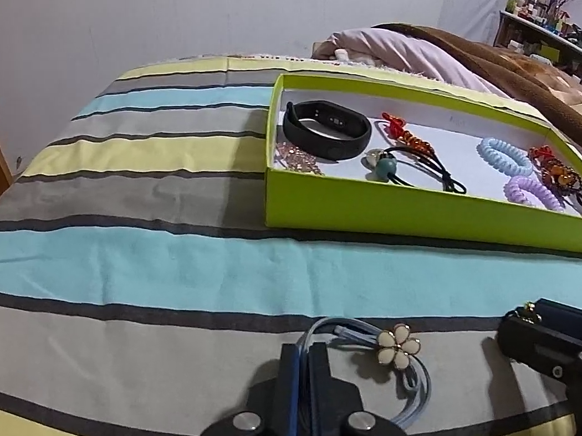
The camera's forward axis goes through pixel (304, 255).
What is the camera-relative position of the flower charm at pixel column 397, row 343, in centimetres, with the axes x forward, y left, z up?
(12.1, -3.6, -2.9)
